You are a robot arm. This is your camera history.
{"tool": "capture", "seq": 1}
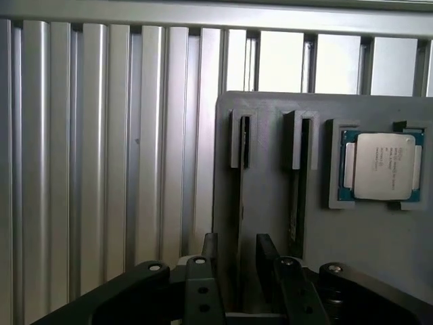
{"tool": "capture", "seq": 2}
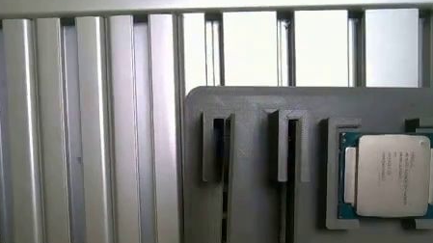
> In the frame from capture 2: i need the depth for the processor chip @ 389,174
About 188 mm.
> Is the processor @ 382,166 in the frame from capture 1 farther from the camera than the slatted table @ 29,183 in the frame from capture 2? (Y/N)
N.
